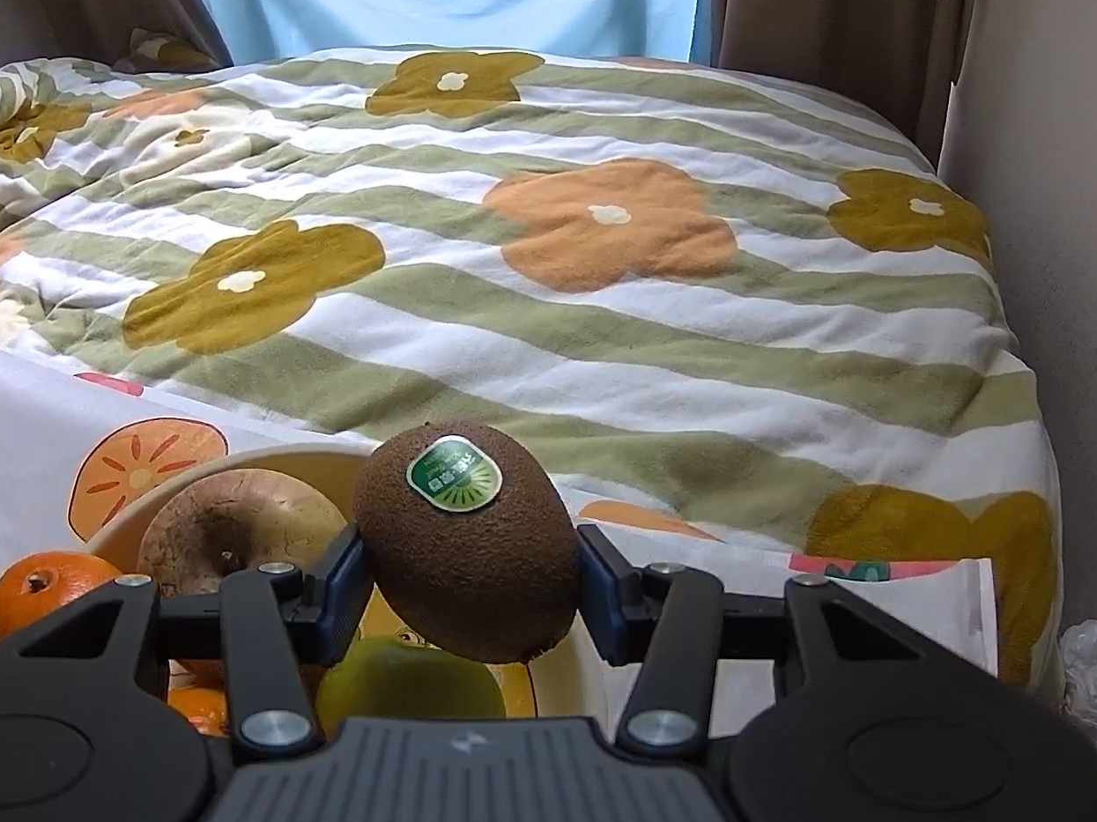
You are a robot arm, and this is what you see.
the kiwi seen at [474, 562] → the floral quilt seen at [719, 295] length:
563mm
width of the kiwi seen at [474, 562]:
40mm
